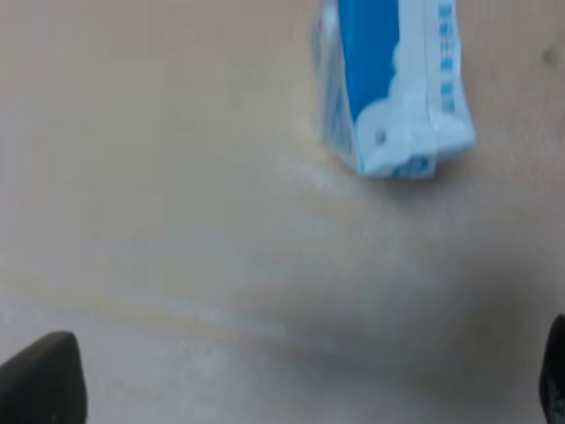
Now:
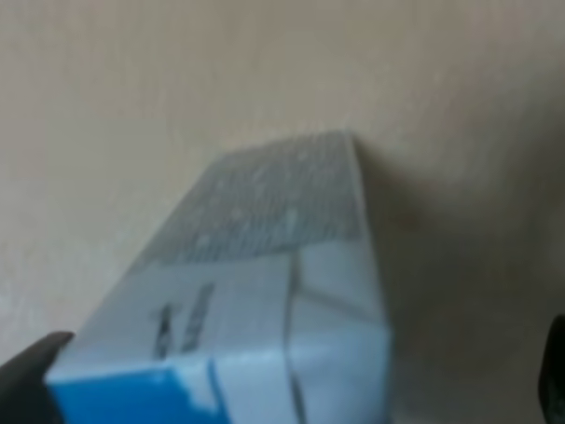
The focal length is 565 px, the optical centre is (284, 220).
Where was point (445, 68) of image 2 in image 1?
out of view
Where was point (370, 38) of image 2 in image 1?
out of view
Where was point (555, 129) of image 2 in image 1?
out of view
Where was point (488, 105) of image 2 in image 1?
out of view
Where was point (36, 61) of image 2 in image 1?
out of view
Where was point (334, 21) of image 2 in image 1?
out of view
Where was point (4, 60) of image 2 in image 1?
out of view
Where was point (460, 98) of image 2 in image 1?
out of view
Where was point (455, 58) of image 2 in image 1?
out of view
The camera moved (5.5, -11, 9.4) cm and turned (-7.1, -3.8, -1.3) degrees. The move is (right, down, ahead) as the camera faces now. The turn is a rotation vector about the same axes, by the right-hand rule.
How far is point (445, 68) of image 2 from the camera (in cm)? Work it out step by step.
In image 1: out of view, so can't triangulate
Depth by eye ≈ 14.8 cm
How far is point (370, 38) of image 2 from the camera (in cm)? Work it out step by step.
In image 1: out of view, so can't triangulate
Depth by eye ≈ 14.7 cm
